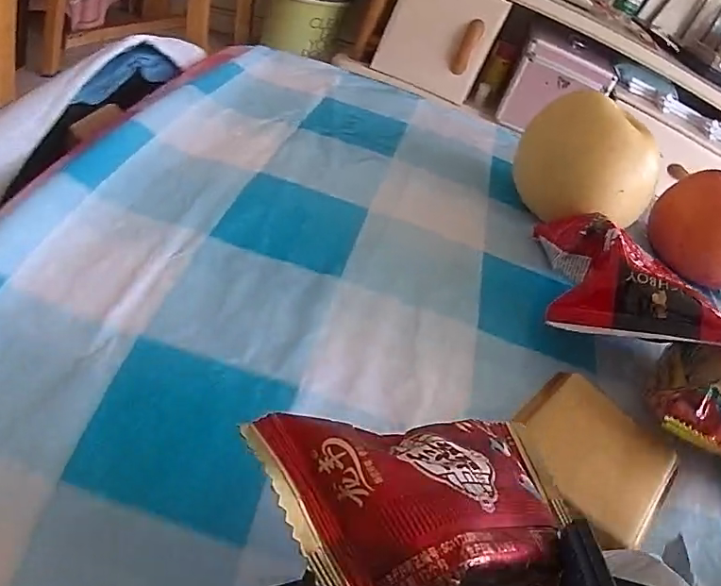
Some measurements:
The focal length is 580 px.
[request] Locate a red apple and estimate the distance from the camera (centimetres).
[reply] (712,229), 28.6 centimeters
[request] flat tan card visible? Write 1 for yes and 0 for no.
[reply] 1
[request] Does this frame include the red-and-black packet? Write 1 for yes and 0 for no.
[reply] 1
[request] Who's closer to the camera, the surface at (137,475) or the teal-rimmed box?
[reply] Teal-rimmed box not visible.
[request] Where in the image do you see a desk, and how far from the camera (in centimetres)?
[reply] (108,305), 18.4 centimeters
